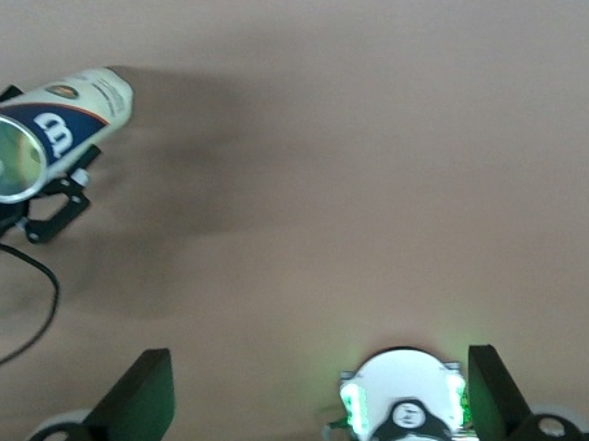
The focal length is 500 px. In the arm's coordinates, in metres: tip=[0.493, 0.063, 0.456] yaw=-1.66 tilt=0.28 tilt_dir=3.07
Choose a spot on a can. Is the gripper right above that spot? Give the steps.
Can: at (7, 149)
Going straight down, the gripper lands at: (338, 71)
Error right in the image ≈ -0.289 m
Error up in the image ≈ -0.031 m
Image right, in the arm's axes = (cos(yaw), sin(yaw)) = (cos(-1.66), sin(-1.66)) = (-0.089, -0.996)
Image up, in the arm's axes = (-sin(yaw), cos(yaw)) = (0.996, -0.089)
Move = error right × image right + error up × image up = -0.289 × (-0.089, -0.996) + (-0.031) × (0.996, -0.089) = (-0.005, 0.291) m
New position = tip + move = (0.493, 0.063) + (-0.005, 0.291) = (0.488, 0.354) m
Distance to move = √((-0.005)² + 0.291²) = 0.291 m
Lined up (within 0.02 m)? 0.291 ≥ 0.02, so no
